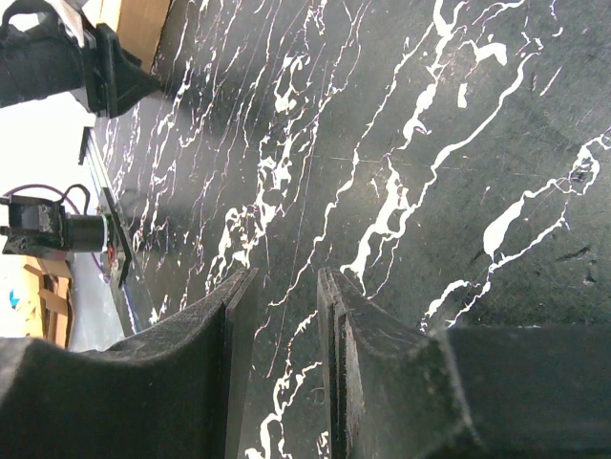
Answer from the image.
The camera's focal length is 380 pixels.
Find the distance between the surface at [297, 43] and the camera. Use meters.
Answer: Roughly 0.267 meters
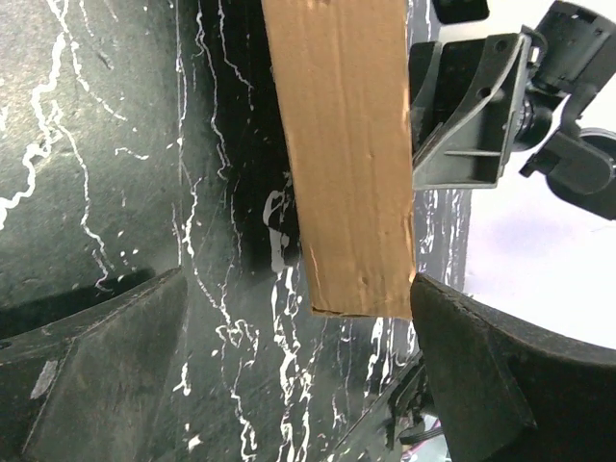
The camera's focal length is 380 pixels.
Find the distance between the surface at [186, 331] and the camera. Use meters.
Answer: Roughly 0.168 meters
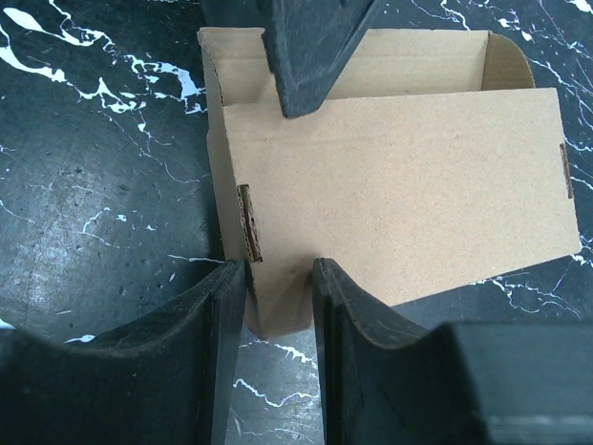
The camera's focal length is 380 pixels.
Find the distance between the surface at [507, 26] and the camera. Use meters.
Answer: Roughly 0.262 meters
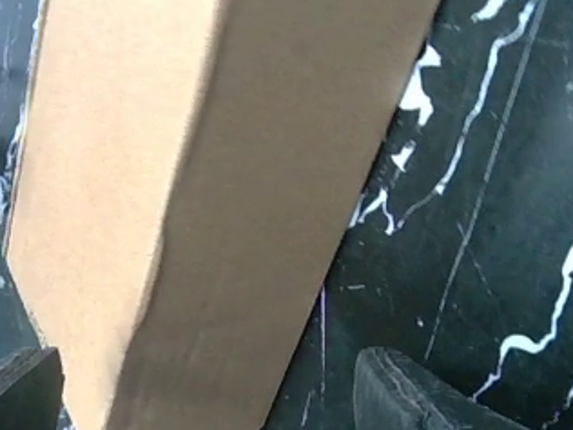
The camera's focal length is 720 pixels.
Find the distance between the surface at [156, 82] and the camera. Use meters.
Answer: Roughly 0.145 meters
